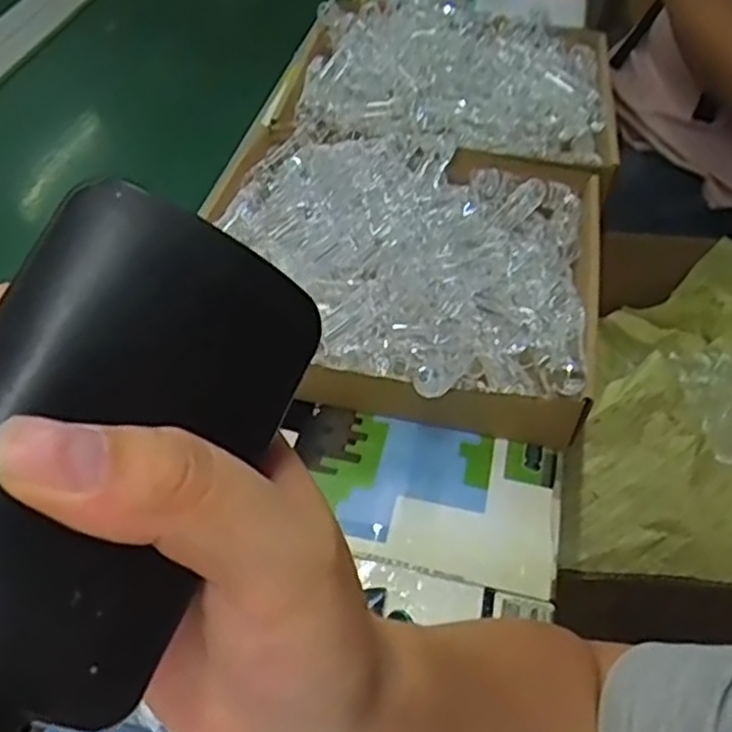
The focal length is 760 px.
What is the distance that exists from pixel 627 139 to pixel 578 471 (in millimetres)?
565

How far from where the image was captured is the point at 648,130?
977 mm

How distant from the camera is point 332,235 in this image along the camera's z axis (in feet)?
1.83

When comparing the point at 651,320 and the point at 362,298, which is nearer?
the point at 362,298

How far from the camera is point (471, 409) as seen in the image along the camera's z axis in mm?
514

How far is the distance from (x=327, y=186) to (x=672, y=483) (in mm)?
387

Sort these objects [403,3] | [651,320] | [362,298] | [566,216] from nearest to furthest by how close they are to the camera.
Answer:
[362,298], [566,216], [403,3], [651,320]

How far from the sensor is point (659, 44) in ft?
3.16

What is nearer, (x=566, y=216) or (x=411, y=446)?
(x=411, y=446)

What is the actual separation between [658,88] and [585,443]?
57.3cm

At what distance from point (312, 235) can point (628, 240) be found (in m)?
0.43

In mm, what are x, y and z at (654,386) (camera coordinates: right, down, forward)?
(247, 17, 649)

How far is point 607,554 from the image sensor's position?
0.65 m

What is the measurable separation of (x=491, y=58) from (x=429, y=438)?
41.5 centimetres

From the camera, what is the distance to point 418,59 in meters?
0.74

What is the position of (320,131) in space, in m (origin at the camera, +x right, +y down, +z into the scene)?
(-0.040, -0.206, 0.666)

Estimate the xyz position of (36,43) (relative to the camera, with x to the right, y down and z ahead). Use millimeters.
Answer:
(-375, -367, 863)

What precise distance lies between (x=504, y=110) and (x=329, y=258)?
0.28 metres

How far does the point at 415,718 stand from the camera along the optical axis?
7.67 inches

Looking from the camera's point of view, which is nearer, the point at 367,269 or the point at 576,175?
the point at 367,269

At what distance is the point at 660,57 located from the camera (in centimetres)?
96.4

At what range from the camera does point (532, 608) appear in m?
0.45

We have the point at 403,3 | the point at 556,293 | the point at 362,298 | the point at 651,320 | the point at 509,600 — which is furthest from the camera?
the point at 651,320
